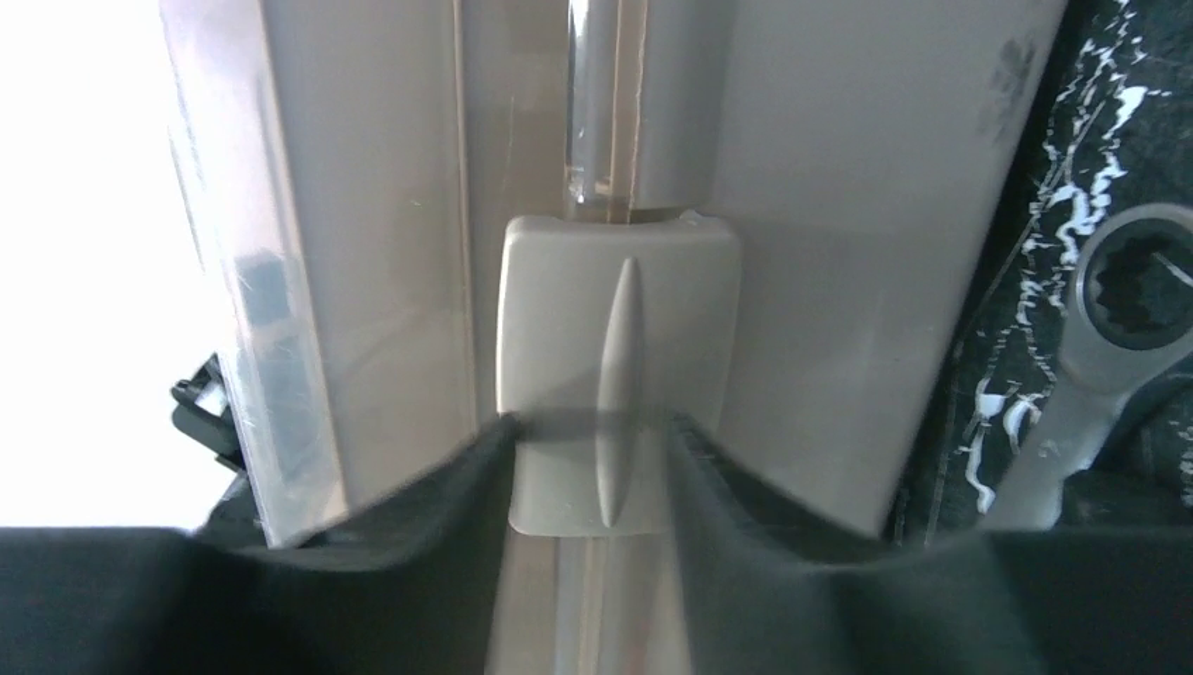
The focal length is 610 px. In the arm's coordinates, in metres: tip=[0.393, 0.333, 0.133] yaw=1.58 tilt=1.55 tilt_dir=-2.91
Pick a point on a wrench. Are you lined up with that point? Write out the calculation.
Wrench: at (1124, 357)
Going straight down, the gripper lands at: (755, 425)
Error right in the picture ≈ 0.041 m
Error up in the picture ≈ 0.002 m
Picture right, in the arm's axes = (cos(yaw), sin(yaw)) = (cos(1.58), sin(1.58)) = (-0.009, 1.000)
Picture up, in the arm's axes = (-sin(yaw), cos(yaw)) = (-1.000, -0.009)
Move = error right × picture right + error up × picture up = 0.041 × (-0.009, 1.000) + 0.002 × (-1.000, -0.009) = (-0.002, 0.041) m
Target = tip + move = (0.393, 0.333) + (-0.002, 0.041) = (0.391, 0.374) m
Length of the move = √((-0.002)² + 0.041²) = 0.041 m
Lined up (within 0.02 m)? 0.041 ≥ 0.02, so no
